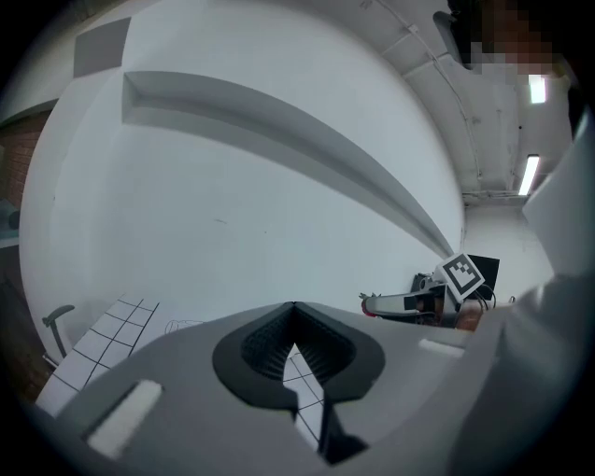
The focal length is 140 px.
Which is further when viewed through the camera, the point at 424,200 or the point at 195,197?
the point at 424,200

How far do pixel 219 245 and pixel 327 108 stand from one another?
0.656m

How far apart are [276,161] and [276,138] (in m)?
0.108

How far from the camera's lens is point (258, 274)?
538mm

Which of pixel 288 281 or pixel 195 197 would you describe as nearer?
pixel 195 197

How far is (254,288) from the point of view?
0.536 meters

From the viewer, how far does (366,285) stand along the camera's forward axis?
0.834m

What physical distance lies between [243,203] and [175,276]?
37.4cm

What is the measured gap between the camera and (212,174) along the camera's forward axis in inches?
16.97

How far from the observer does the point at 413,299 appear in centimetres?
16.4

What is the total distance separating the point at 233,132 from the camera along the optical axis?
43.6 cm

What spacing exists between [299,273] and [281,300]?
139 millimetres

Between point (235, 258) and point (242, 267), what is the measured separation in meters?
0.044

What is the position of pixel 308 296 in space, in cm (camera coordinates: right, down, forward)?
(5.4, 28.2, 64.9)

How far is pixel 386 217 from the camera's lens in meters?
0.855

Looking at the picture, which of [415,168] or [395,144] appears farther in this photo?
[415,168]

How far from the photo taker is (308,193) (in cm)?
59.5

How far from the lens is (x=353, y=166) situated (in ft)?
2.129

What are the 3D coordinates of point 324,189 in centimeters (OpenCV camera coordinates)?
(12.6, -22.4, 62.8)

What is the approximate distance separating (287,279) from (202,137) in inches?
26.00

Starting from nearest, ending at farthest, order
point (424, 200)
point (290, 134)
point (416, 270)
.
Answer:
point (290, 134) < point (424, 200) < point (416, 270)

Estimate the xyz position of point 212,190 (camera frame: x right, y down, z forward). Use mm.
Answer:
(-300, -166, 439)

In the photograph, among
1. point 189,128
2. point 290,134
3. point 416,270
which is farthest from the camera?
point 416,270
